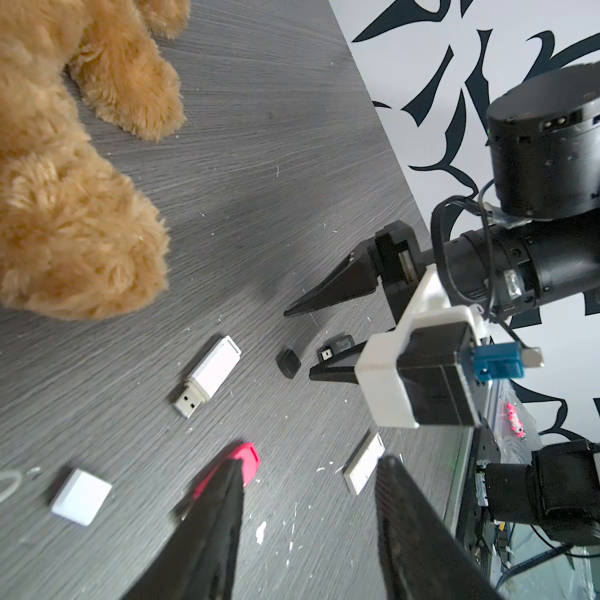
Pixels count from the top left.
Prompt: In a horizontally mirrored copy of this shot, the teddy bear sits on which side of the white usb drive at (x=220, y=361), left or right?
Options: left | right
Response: right

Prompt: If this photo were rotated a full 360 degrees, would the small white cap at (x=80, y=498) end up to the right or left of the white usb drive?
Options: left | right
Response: left

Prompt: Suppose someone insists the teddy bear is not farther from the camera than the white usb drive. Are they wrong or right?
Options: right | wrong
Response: right

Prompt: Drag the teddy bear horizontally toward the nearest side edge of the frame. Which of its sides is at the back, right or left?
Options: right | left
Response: right

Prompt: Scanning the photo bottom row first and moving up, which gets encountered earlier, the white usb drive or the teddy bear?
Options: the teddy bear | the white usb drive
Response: the white usb drive

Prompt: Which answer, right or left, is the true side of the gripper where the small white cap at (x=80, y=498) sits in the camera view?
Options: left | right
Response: left

